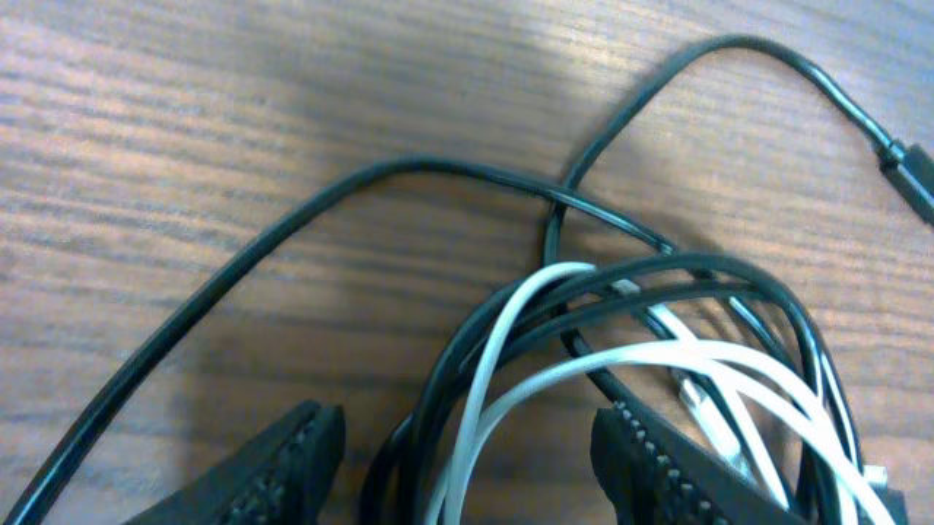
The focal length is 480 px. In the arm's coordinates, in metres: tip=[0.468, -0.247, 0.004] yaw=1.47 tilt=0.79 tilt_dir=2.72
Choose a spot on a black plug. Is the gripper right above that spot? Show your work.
Black plug: pixel (907, 165)
Going straight down, the gripper lands at: (465, 430)
Offset right in the picture ≈ 0.167 m
Offset up in the picture ≈ 0.089 m
Picture right, in the arm's axes = (cos(yaw), sin(yaw)) = (cos(1.47), sin(1.47)) = (0.101, 0.995)
Picture up, in the arm's axes = (-sin(yaw), cos(yaw)) = (-0.995, 0.101)
Move = offset right · picture right + offset up · picture up = 0.167 · (0.101, 0.995) + 0.089 · (-0.995, 0.101) = (-0.072, 0.175) m
Target = tip + move = (0.468, -0.247) + (-0.072, 0.175) = (0.396, -0.072) m
Length of the move = √((-0.072)² + 0.175²) = 0.189 m
Lined up (within 0.02 m)? 0.189 ≥ 0.02, so no
